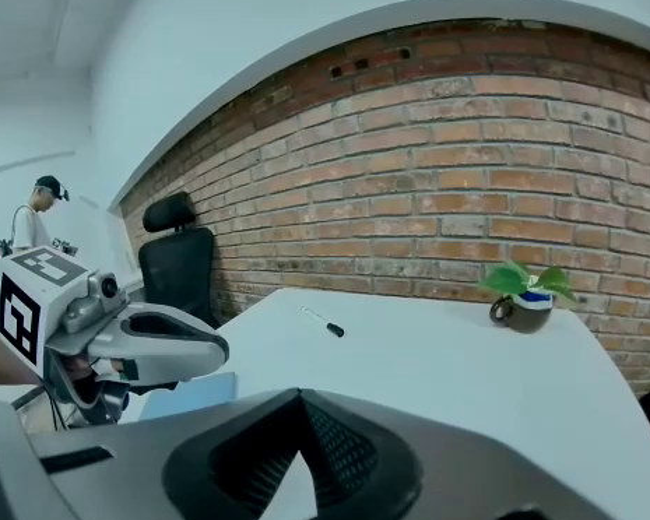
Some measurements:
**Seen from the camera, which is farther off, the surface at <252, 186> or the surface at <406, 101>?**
It's the surface at <252, 186>.

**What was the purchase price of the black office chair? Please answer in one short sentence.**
The price of the chair cannot be determined from the photo.

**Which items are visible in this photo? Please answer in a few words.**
Table, potted plant, marker, office chair, person, grippers, brick wall.

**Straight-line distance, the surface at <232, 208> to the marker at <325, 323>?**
Around 66.8 cm.

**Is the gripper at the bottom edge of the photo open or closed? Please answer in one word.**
Open

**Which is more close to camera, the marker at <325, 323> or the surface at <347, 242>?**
The closer one is the marker at <325, 323>.

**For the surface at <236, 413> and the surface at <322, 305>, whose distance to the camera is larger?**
The surface at <322, 305> is further away.

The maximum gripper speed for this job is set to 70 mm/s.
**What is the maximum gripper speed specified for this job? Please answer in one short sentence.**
The maximum gripper speed is 70 mm/s.

